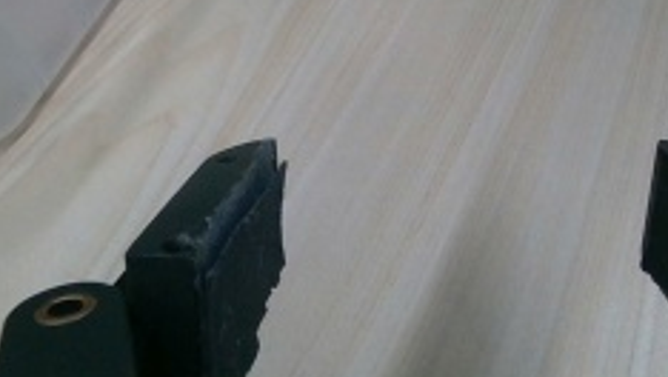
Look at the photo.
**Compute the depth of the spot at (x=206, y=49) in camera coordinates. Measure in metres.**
Maybe 0.214 m.

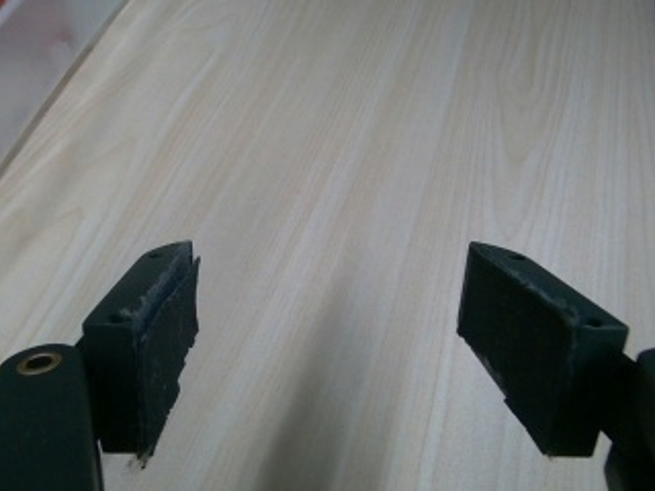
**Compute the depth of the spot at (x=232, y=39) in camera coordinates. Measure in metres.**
Maybe 0.234 m.

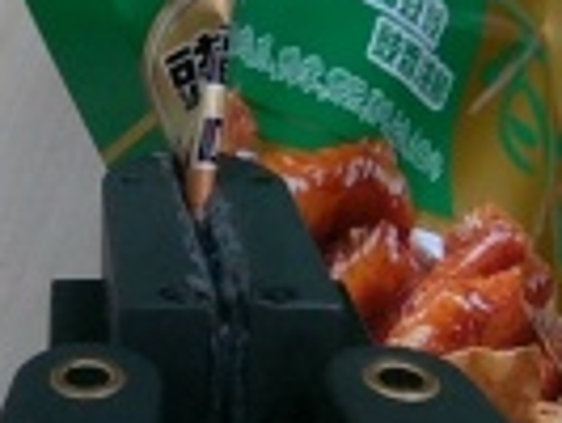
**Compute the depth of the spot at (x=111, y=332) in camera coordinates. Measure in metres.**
Maybe 0.082 m.

